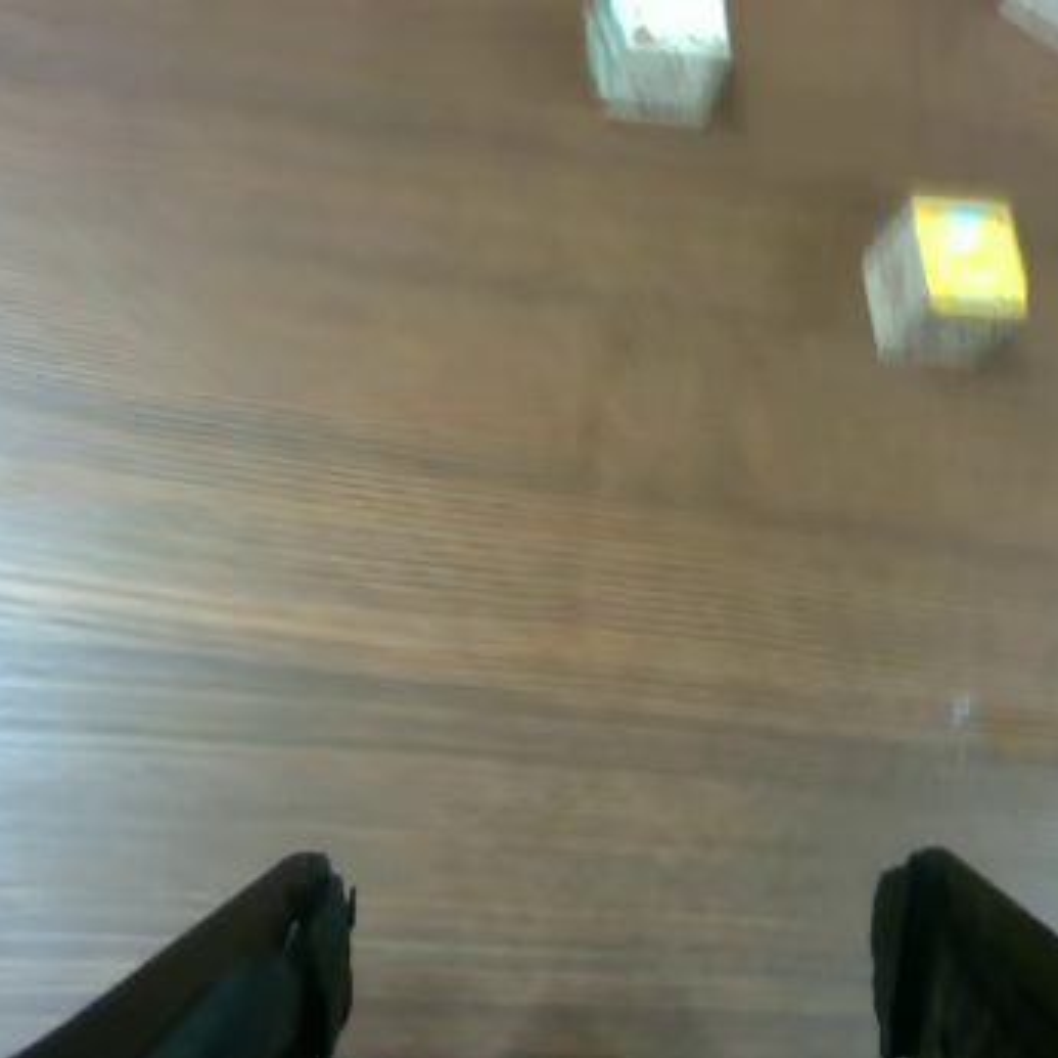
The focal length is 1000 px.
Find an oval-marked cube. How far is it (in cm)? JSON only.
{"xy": [642, 78], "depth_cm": 27.6}
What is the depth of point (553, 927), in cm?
22.0
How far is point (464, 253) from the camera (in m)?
0.26
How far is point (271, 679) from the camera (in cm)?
22.1
